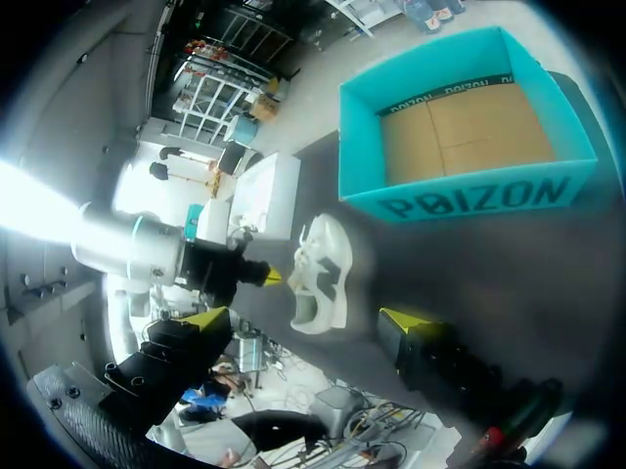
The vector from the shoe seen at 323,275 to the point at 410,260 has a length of 185mm.
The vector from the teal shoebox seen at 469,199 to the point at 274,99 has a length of 3535mm.
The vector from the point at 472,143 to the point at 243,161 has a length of 1788mm.
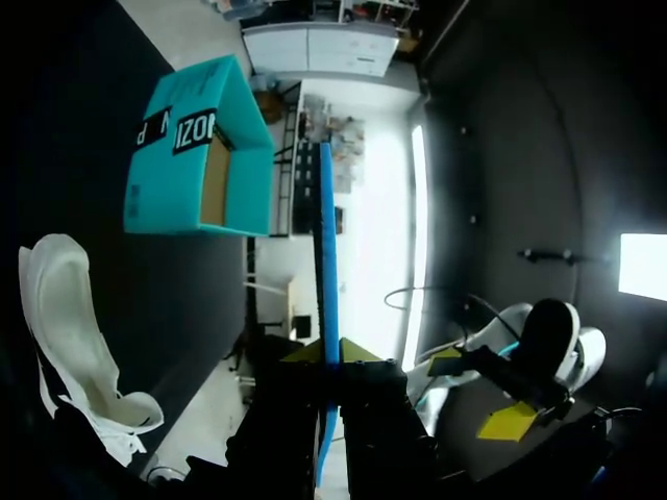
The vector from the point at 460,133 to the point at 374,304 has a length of 3085mm.
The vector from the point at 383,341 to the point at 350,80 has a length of 4000mm.
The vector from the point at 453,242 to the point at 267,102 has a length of 3321mm.
